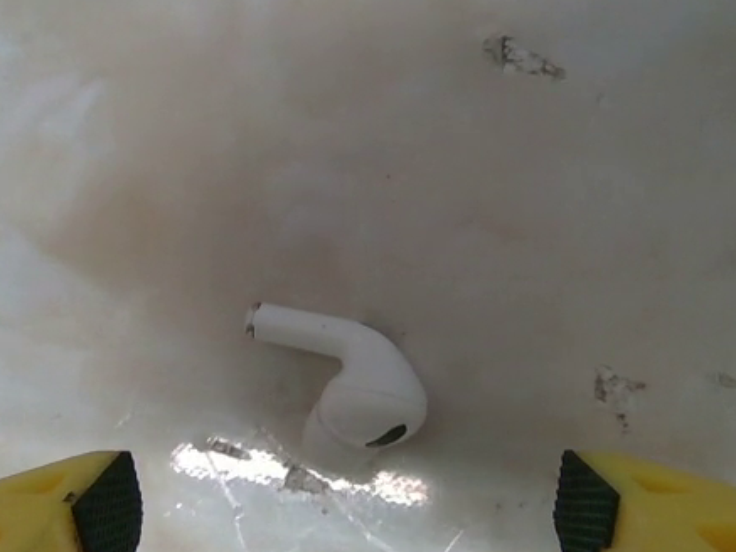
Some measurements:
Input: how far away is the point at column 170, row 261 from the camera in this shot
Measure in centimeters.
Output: Roughly 12.0 cm
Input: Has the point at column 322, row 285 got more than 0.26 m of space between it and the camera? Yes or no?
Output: No
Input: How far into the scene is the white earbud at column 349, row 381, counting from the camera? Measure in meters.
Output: Roughly 0.113 m
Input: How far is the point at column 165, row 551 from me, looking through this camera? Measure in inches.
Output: Roughly 5.1 in
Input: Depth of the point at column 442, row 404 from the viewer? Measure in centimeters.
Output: Roughly 11.3 cm
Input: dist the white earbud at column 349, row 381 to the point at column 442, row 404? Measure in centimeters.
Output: Roughly 1.6 cm
